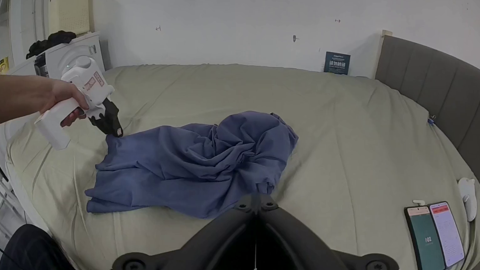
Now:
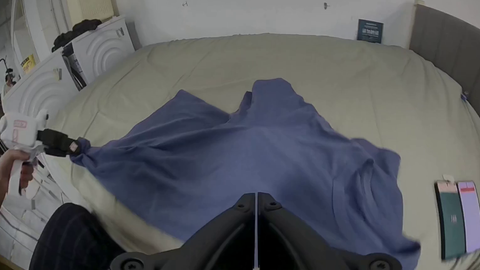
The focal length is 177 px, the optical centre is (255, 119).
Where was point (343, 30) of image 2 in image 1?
[310, 62]
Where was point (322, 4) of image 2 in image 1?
[291, 36]
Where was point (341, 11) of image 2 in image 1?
[309, 44]
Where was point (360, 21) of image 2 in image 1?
[327, 54]
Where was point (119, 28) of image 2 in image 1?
[92, 45]
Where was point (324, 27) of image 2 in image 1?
[292, 59]
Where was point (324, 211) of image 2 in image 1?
hidden
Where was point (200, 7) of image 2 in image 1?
[173, 32]
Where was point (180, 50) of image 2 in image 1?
[149, 75]
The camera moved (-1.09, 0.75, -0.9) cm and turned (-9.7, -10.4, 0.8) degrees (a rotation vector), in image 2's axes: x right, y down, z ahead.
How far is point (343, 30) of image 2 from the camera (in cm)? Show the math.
Same point in image 1: (310, 62)
Lens distortion: too large to triangulate
Estimated depth: about 96.7 cm
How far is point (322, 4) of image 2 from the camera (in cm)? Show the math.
Same point in image 1: (291, 36)
Lens distortion: too large to triangulate
Estimated depth: about 90.0 cm
